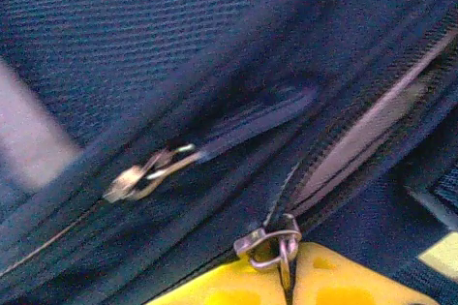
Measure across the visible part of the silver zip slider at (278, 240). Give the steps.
Real size ≈ 1.4 cm
Edge pixels: (259, 270), (294, 218)
Apparent size = √((294 − 259)² + (270 − 218)²) = 63 px
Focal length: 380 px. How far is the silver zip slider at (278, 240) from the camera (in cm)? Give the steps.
Depth = focal length × real size ÷ apparent size = 380 × 1.4 ÷ 63 = 8.4 cm
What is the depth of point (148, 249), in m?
0.09
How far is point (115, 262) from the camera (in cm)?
9.0
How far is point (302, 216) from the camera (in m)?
0.09
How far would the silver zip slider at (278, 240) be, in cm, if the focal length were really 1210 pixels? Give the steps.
Depth = focal length × real size ÷ apparent size = 1210 × 1.4 ÷ 63 = 26.9 cm
